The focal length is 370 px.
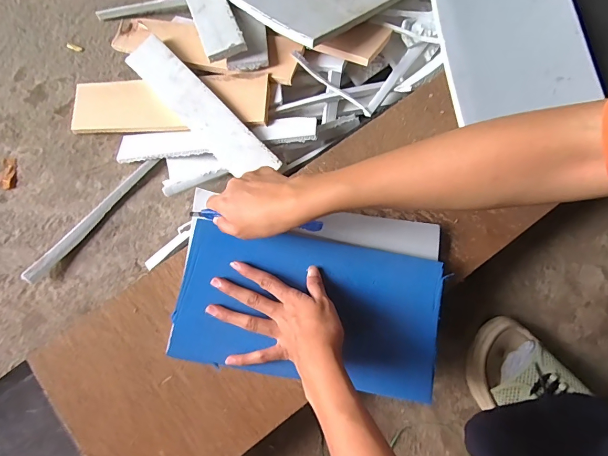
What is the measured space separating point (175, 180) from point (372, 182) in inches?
12.64

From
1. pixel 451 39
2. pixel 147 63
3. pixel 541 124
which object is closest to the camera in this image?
pixel 541 124

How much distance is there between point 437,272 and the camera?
41.5 cm

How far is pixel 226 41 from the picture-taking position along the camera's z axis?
1.614 ft

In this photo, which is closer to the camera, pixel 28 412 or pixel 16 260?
pixel 28 412

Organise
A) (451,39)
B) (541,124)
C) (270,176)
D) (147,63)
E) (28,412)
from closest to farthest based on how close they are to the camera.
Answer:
(541,124) < (270,176) < (28,412) < (451,39) < (147,63)

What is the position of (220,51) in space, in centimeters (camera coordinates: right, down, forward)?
(-10.8, -23.0, 48.6)

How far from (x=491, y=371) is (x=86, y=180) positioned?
595mm

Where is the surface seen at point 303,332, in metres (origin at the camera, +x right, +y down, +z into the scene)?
(0.000, 0.098, 0.349)

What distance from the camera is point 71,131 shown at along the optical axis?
545 millimetres

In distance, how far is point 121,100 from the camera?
0.53 metres

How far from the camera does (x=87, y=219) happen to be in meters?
0.50

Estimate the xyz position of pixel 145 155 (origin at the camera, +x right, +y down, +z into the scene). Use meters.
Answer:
(-0.222, -0.102, 0.522)

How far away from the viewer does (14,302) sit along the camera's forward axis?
1.618 feet

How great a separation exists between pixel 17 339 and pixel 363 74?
1.947 ft

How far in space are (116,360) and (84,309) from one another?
119 mm

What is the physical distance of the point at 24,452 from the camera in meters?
0.40

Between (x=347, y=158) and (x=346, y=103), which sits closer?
(x=347, y=158)

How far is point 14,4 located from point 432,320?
0.77 metres

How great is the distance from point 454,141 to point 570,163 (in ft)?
0.24

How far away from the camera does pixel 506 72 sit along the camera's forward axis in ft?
1.57

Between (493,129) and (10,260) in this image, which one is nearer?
(493,129)

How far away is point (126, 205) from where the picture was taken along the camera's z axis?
524 millimetres
